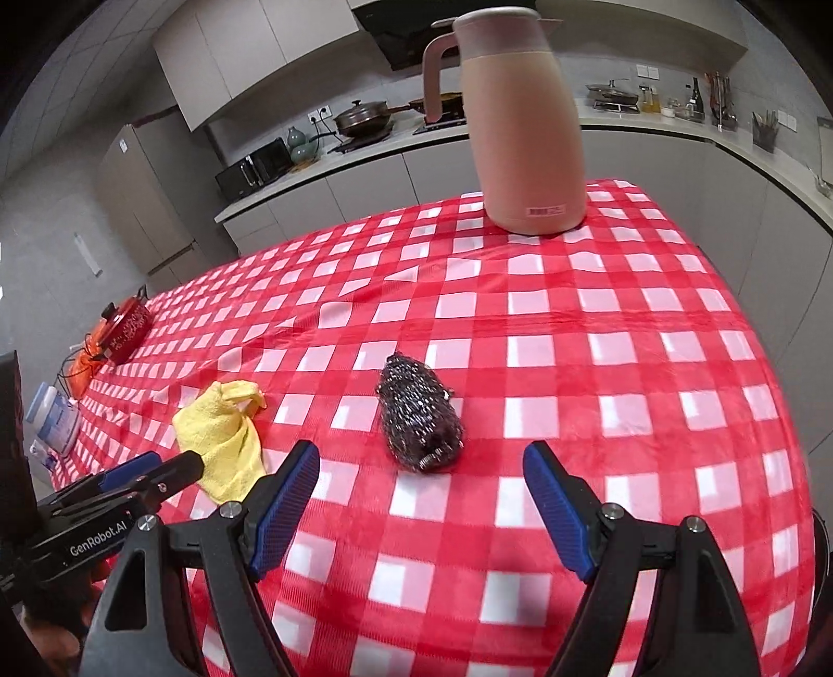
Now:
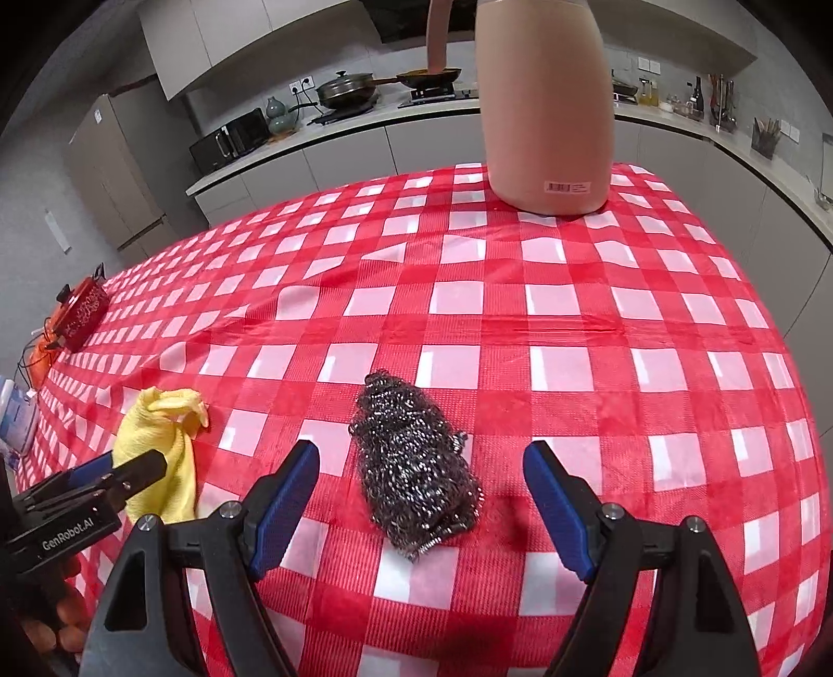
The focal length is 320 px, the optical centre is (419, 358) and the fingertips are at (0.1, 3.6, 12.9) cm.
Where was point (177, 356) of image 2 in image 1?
[233, 359]
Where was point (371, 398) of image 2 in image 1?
[390, 369]
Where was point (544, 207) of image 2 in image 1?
[529, 228]
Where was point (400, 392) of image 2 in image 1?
[409, 364]
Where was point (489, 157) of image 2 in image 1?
[483, 189]
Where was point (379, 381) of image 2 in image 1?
[396, 359]
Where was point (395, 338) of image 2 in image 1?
[410, 336]
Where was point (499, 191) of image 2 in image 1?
[493, 217]
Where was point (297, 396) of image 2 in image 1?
[337, 380]
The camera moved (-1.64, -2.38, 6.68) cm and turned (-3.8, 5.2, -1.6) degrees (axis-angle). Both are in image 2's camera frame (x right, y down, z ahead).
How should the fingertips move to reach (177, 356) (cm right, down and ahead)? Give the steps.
Same point in image 1: (233, 359)
Lens distortion: noticeable, but triangulation still works here
Corrected for the turn = (233, 359) rotated by (3.8, -5.2, 1.6) degrees = (192, 331)
Shift in y = 331 − 356 = -25 px
Pixels from centre = 331 − 358 = -27 px
Depth = (focal length × move down − pixels from centre × move ahead) ÷ shift = (320 × (-2.38) − (-27) × 6.68) ÷ (-25) = (-761.6 − (-180.36)) ÷ (-25) = -581.24 ÷ (-25) = 23.2 cm
Right of the camera ≈ -22.2 cm
Down from the camera ≈ -0.1 cm
Offset = (right, down, depth) − fingertips = (-22.2, -0.1, 23.2) − (0.1, 3.6, 12.9) = (-22.3, -3.7, 10.3) cm
Between the fingers? no
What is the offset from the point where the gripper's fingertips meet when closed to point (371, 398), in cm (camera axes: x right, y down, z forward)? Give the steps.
Same point in image 1: (390, 369)
Lens distortion: small
Corrected for the turn = (390, 369) rotated by (3.8, -5.2, 1.6) degrees = (360, 347)
Shift in y = 347 − 398 = -51 px
Pixels from centre = 347 − 358 = -11 px
Depth = (focal length × move down − pixels from centre × move ahead) ÷ shift = (320 × (-2.38) − (-11) × 6.68) ÷ (-51) = (-761.6 − (-73.48)) ÷ (-51) = -688.12 ÷ (-51) = 13.5 cm
Right of the camera = (x − centre x) × depth ÷ focal length = (371 − 419) × 13.5 ÷ 320 = -2.0 cm
Down from the camera = (y − centre y) × depth ÷ focal length = (398 − 358) × 13.5 ÷ 320 = 1.7 cm
Offset = (right, down, depth) − fingertips = (-2.0, 1.7, 13.5) − (0.1, 3.6, 12.9) = (-2.1, -1.9, 0.6) cm
Between the fingers? maybe
